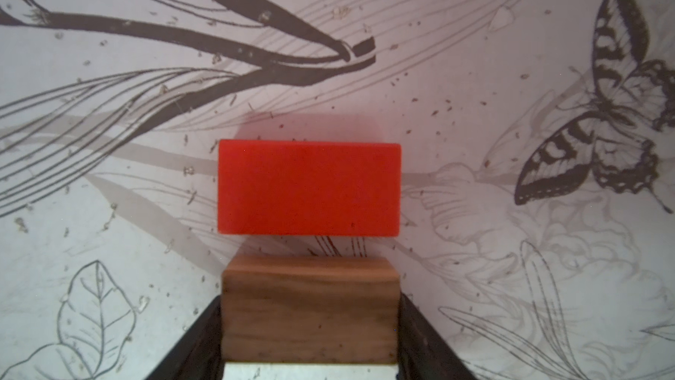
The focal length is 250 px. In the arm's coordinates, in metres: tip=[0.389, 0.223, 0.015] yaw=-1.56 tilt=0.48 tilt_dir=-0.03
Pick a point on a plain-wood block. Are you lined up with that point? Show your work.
Plain-wood block: at (309, 319)
Going straight down, the gripper lands at: (311, 310)
Gap right in the image: about -0.001 m
Gap up in the image: about 0.004 m
Image right, in the arm's axes = (cos(yaw), sin(yaw)) = (cos(-1.56), sin(-1.56)) = (0.011, -1.000)
Image up, in the arm's axes = (-sin(yaw), cos(yaw)) = (1.000, 0.011)
Move = gap right * image right + gap up * image up = -0.001 * (0.011, -1.000) + 0.004 * (1.000, 0.011) = (0.004, 0.001) m
Target = tip + move = (0.389, 0.223) + (0.004, 0.001) = (0.393, 0.224) m
Distance to move = sqrt(0.004^2 + 0.001^2) = 0.004 m
Lined up (within 0.02 m)? 0.004 < 0.02, so yes
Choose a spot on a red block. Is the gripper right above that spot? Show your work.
Red block: at (309, 189)
Going straight down, the gripper lands at: (311, 310)
Gap right in the image: about -0.002 m
Gap up in the image: about 0.043 m
Image right, in the arm's axes = (cos(yaw), sin(yaw)) = (cos(-1.56), sin(-1.56)) = (0.011, -1.000)
Image up, in the arm's axes = (-sin(yaw), cos(yaw)) = (1.000, 0.011)
Move = gap right * image right + gap up * image up = -0.002 * (0.011, -1.000) + 0.043 * (1.000, 0.011) = (0.043, 0.002) m
Target = tip + move = (0.389, 0.223) + (0.043, 0.002) = (0.432, 0.225) m
Distance to move = sqrt(0.043^2 + 0.002^2) = 0.043 m
Lined up (within 0.02 m)? 0.043 >= 0.02, so no
